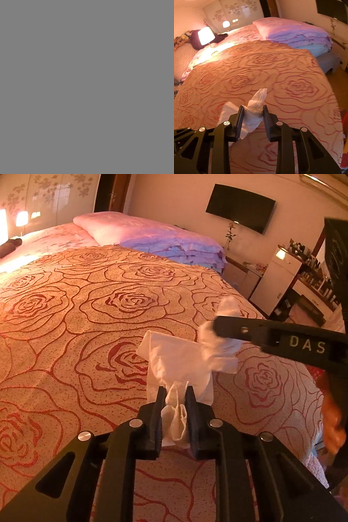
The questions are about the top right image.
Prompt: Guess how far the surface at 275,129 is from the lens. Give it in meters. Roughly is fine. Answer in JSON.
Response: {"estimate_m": 0.07}

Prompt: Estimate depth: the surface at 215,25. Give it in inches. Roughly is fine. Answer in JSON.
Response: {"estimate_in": 92}

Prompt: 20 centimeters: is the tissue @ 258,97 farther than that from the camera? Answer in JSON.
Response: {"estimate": false}

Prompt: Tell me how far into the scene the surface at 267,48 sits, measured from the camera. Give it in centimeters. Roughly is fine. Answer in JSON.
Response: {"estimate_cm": 35}

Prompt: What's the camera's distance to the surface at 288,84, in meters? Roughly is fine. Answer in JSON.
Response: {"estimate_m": 0.19}

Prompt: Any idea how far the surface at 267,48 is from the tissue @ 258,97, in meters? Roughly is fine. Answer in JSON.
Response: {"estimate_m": 0.30}

